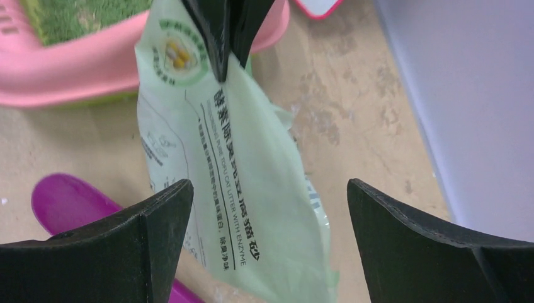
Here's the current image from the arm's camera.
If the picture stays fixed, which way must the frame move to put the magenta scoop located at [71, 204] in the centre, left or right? left
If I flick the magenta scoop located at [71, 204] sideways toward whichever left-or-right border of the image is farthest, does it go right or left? right
